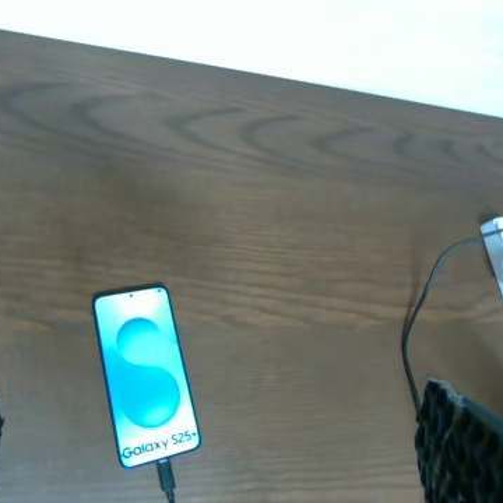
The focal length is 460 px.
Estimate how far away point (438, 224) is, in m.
0.63
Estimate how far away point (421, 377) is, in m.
0.53
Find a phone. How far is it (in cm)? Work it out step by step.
Pixel: (147, 382)
Edges: (130, 288), (161, 457)
Size in pixels = √((161 − 130)² + (457 − 288)²) = 172 px
True size ≈ 15.9 cm
Depth = focal length × true size / size in pixels = 460 × 15.9 / 172 = 42.5 cm
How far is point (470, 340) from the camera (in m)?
0.57
